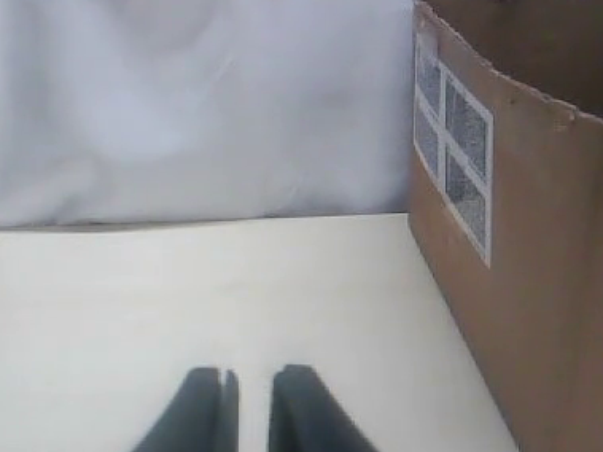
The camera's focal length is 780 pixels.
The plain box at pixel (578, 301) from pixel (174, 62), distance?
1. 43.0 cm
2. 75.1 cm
1

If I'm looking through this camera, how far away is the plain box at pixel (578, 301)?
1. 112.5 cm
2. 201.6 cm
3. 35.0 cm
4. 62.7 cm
3

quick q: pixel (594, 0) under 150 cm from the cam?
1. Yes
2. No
1

